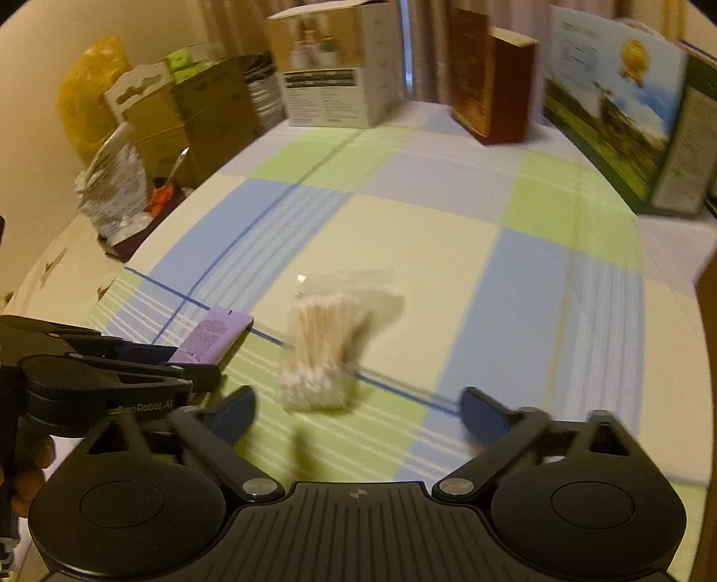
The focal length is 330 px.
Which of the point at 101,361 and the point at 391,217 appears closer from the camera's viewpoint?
the point at 101,361

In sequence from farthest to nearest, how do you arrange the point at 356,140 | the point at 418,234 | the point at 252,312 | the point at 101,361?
1. the point at 356,140
2. the point at 418,234
3. the point at 252,312
4. the point at 101,361

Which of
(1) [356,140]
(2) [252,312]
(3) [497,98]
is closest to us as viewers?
(2) [252,312]

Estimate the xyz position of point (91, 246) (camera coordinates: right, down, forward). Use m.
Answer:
(-0.951, -0.231, 0.914)

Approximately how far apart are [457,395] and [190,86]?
3.585 ft

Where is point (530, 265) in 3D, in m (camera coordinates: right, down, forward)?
(0.139, -0.037, 0.244)

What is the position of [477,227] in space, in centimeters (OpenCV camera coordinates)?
(10.5, -7.3, 27.6)

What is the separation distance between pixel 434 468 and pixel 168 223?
14.84 inches

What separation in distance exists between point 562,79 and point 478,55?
16.8cm

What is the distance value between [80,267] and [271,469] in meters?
1.147

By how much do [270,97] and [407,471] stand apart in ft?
4.629

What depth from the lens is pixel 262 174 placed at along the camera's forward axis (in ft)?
1.230

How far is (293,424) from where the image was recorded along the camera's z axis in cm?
19.6

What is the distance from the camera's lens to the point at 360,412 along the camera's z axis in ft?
0.643

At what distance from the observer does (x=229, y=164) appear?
409 mm

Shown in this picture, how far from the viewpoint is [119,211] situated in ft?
2.636

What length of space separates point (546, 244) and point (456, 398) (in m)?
0.165

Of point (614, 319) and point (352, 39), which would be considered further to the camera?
point (352, 39)

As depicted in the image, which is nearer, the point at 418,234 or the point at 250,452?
the point at 250,452

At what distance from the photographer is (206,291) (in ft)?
0.893

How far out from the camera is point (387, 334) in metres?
0.225

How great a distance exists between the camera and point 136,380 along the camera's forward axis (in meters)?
0.126

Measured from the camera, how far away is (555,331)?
0.677ft
